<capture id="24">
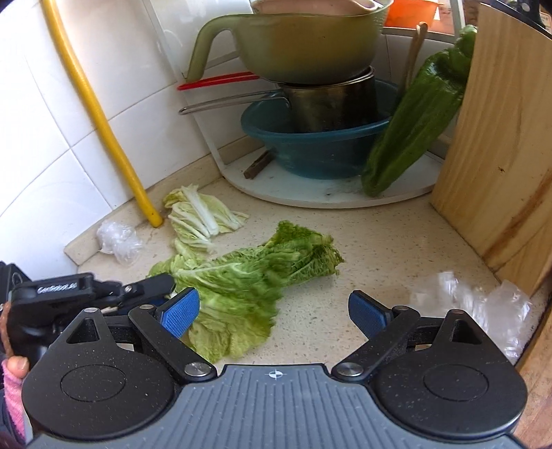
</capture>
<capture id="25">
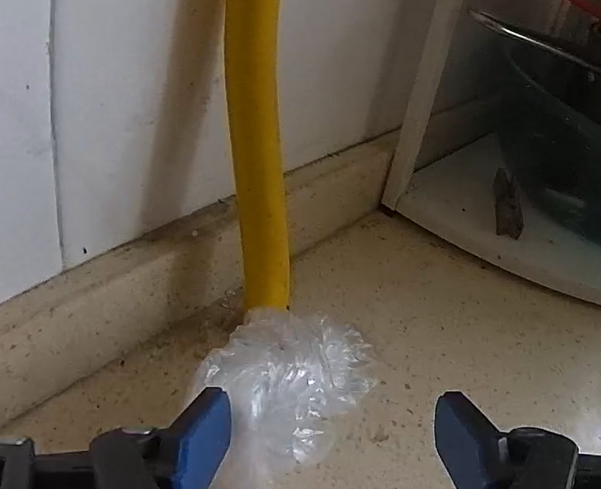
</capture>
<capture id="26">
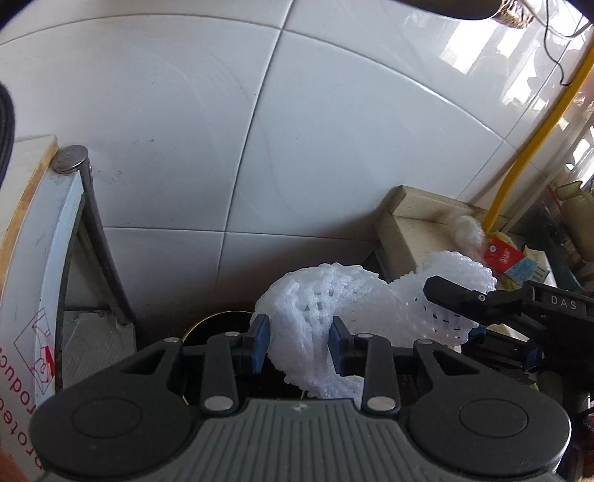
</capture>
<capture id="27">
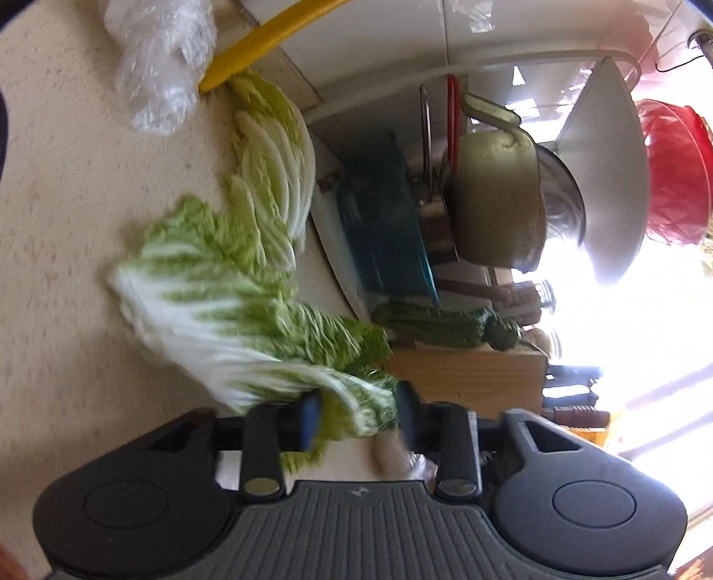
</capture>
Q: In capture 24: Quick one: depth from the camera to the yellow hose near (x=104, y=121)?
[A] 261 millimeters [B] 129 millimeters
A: [A] 261 millimeters
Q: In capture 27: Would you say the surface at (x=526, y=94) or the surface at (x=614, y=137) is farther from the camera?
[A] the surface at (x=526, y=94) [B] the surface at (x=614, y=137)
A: [A] the surface at (x=526, y=94)
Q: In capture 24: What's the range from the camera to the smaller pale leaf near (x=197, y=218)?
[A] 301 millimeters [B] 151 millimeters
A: [A] 301 millimeters
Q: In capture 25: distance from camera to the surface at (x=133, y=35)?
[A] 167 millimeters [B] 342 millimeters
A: [A] 167 millimeters
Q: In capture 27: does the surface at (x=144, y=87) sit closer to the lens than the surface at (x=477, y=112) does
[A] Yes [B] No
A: [A] Yes
